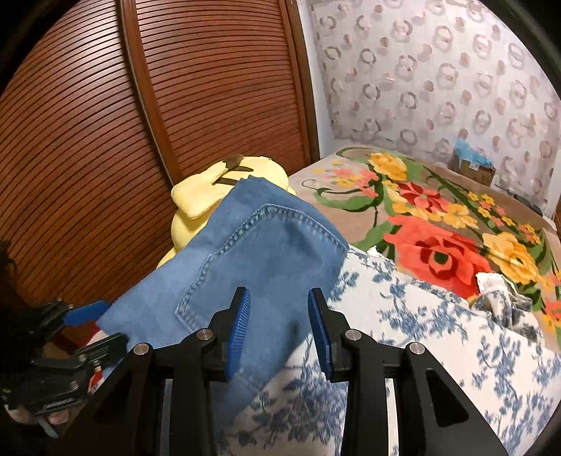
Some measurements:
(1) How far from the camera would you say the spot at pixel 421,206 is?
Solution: 76.5 cm
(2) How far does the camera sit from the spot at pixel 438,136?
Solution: 107.8 cm
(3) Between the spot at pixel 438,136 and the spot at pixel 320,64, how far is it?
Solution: 103.9 cm
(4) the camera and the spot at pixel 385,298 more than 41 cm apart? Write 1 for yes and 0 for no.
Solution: 0
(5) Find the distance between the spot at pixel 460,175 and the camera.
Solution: 95.4 cm
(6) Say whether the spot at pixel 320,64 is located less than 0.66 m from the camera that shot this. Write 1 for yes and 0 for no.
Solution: 0
